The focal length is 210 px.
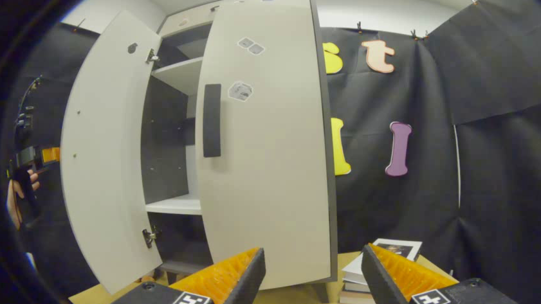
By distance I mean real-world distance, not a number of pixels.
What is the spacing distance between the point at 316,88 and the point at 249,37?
0.664ft

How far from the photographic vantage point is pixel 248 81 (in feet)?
1.270

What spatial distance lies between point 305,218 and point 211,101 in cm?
31.4

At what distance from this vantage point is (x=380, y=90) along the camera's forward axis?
0.860 m

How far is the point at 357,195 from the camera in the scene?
86.2 cm

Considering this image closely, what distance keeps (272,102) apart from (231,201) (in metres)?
0.225

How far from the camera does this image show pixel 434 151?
77.8 centimetres

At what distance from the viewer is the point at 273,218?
0.376m

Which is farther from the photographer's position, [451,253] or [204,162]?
[451,253]

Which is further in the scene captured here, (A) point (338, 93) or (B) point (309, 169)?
(A) point (338, 93)

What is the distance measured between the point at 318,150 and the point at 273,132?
0.099 m

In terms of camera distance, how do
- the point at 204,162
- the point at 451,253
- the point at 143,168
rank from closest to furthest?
the point at 204,162, the point at 143,168, the point at 451,253

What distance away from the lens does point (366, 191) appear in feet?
2.809

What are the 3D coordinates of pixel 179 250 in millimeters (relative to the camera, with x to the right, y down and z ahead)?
(-330, 363, 581)

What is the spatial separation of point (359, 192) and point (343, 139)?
28.9cm

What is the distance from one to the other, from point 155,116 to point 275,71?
40.8 cm

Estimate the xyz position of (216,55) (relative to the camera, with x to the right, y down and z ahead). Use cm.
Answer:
(-12.1, -22.8, 37.9)

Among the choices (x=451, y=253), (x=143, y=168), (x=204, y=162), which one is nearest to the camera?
(x=204, y=162)

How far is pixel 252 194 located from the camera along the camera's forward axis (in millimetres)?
373

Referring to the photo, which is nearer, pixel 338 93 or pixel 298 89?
pixel 298 89

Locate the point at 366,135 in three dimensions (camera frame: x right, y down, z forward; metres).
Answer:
(0.433, -0.093, 0.858)

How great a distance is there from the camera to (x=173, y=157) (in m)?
0.668

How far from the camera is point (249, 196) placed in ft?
1.221
